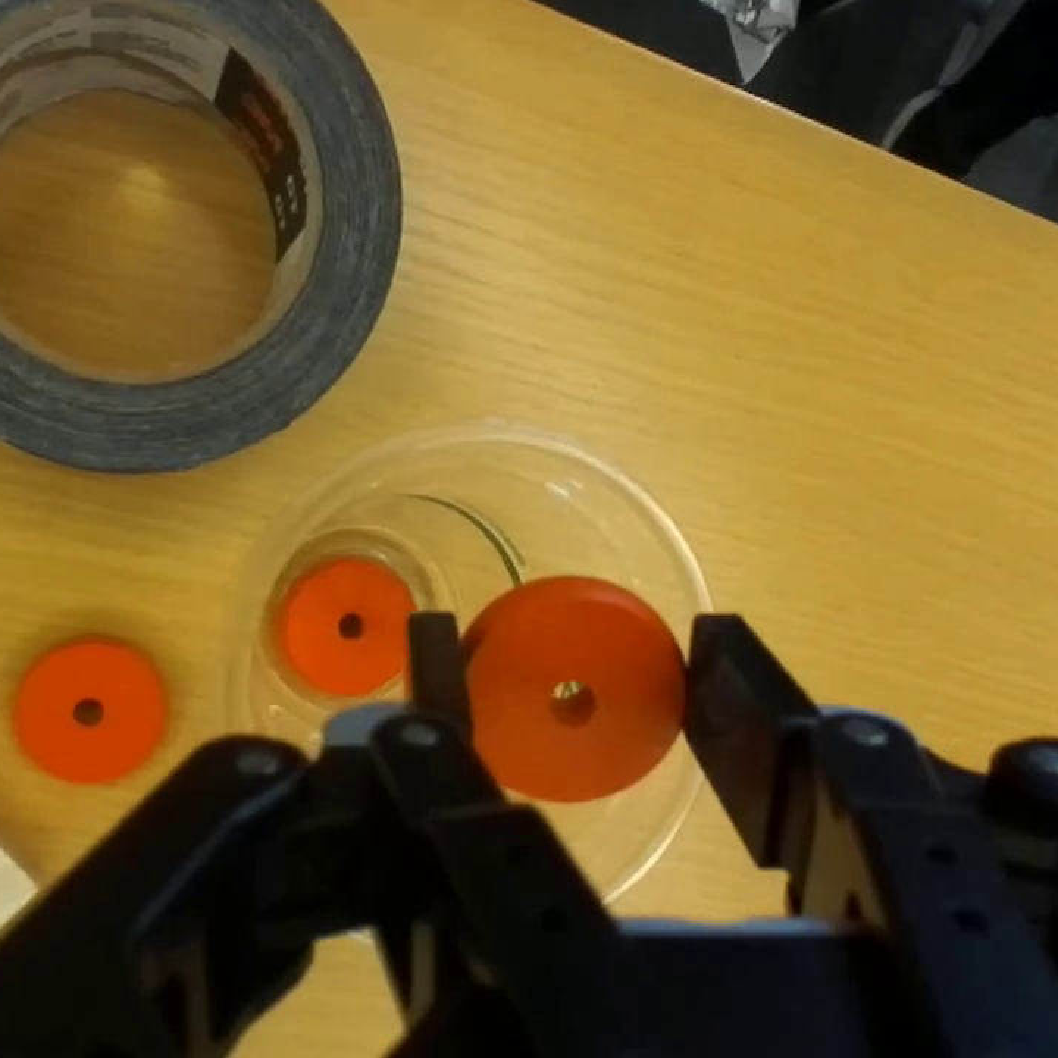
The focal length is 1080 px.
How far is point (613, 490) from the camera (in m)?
0.31
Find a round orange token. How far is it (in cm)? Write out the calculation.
Pixel: (88, 700)
Endpoints: (13, 710), (166, 710)
Size in the image = 166 - 13 = 153 px
Real size ≈ 3.7 cm
Distance = focal length × real size / size in the image = 1080 × 3.7 / 153 = 26.1 cm
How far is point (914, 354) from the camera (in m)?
0.34
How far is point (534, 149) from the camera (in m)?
0.30
